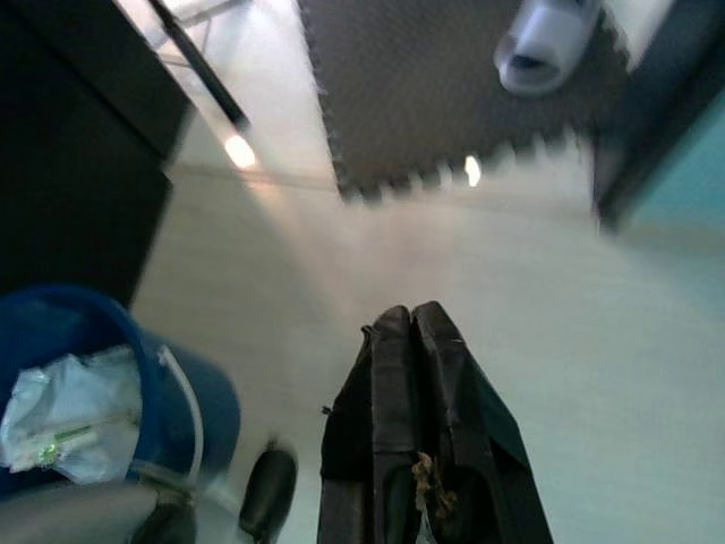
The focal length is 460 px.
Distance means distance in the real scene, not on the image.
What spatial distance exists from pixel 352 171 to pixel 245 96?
0.302 m

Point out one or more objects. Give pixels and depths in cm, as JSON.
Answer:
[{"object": "blue bucket", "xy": [181, 397], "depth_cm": 51.4}]

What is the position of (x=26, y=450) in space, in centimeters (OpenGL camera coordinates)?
(-41.7, -23.2, -56.9)

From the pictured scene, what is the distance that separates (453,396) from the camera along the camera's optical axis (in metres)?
0.071

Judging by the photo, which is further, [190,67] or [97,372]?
[190,67]

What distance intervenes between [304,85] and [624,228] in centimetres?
64.2

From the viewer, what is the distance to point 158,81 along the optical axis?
2.715ft

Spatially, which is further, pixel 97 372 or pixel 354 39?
pixel 354 39

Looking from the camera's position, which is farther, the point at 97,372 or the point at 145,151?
the point at 145,151

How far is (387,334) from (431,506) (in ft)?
0.106

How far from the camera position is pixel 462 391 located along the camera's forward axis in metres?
0.072

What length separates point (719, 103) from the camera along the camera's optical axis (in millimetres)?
453

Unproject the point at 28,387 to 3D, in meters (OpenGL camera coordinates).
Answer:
(-0.427, -0.157, -0.586)

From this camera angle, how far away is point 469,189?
0.786 meters

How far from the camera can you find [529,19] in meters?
0.809

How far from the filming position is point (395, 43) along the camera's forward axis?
0.905 meters

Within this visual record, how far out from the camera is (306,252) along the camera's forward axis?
79.0 cm

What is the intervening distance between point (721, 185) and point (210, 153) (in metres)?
0.819
